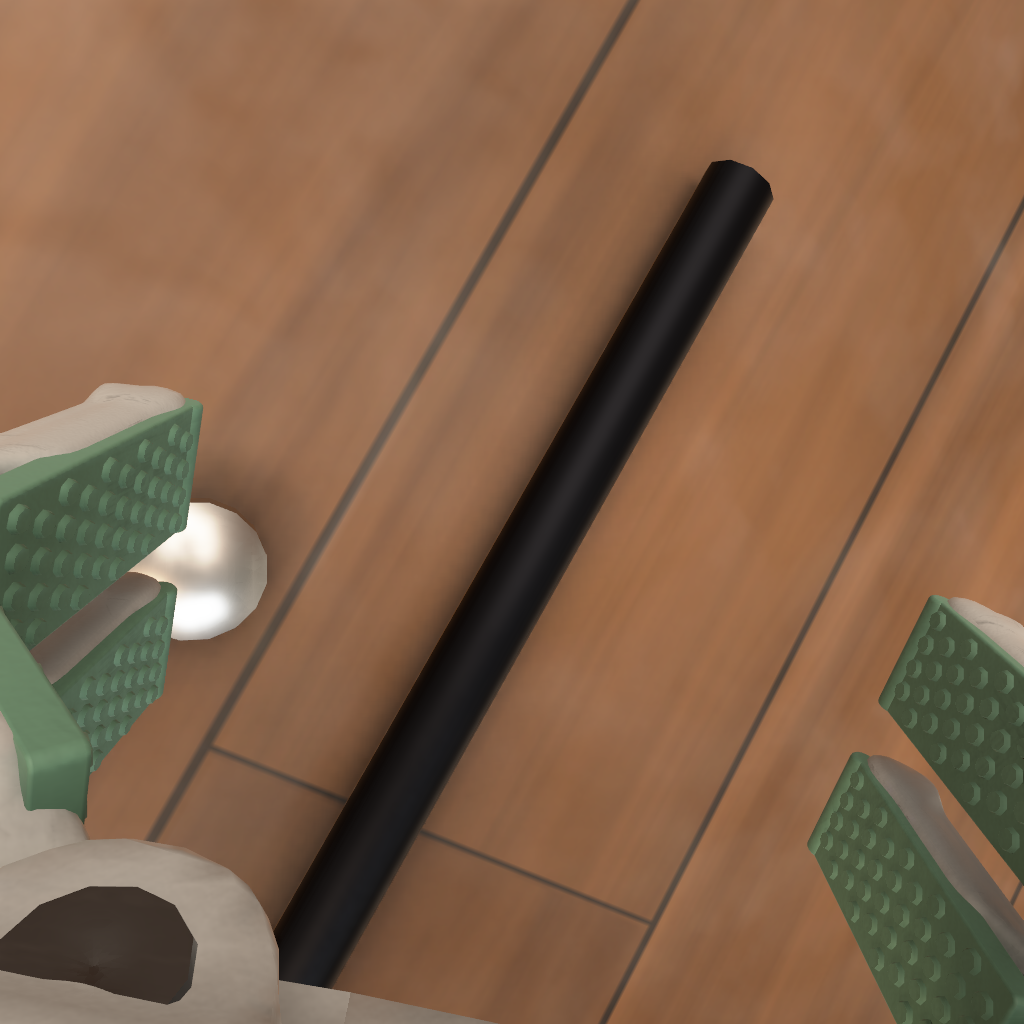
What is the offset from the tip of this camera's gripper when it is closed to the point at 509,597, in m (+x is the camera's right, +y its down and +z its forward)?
(-0.004, -0.002, 0.046)

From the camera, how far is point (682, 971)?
0.730ft

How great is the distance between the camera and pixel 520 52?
180 millimetres

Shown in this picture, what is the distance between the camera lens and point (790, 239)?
20.9cm

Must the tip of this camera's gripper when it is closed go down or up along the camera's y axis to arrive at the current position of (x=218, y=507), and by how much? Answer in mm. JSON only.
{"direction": "up", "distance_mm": 22}

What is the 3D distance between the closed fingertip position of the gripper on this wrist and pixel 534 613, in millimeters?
50

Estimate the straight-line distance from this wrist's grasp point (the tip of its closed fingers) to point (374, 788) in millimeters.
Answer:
67

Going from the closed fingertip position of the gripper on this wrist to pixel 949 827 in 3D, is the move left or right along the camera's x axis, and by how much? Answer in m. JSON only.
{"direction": "right", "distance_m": 0.062}

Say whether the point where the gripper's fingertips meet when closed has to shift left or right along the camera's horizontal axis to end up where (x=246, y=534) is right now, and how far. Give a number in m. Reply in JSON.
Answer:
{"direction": "left", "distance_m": 0.057}

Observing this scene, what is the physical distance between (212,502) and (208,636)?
0.03m

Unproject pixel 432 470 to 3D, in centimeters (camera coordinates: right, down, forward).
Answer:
(-1.8, -1.0, 18.3)

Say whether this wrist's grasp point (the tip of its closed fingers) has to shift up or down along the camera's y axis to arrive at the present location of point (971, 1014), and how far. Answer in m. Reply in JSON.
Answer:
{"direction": "down", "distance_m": 0.040}

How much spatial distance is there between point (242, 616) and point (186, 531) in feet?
0.07

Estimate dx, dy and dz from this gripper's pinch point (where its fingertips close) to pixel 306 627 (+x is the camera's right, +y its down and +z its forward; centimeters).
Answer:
(-4.9, 0.5, 4.9)

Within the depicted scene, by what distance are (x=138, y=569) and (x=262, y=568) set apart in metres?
0.02

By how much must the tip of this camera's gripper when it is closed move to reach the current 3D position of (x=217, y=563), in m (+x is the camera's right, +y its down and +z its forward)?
(-0.061, -0.011, 0.028)

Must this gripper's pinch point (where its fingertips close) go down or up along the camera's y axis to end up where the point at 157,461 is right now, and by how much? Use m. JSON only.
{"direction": "up", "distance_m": 0.027}

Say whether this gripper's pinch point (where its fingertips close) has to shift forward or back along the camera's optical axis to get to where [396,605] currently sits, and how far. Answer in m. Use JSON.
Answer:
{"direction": "forward", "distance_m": 0.056}

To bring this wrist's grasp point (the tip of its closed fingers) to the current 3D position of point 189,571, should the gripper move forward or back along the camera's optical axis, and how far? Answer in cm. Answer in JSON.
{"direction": "forward", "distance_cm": 2.6}

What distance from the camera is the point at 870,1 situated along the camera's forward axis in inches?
8.28
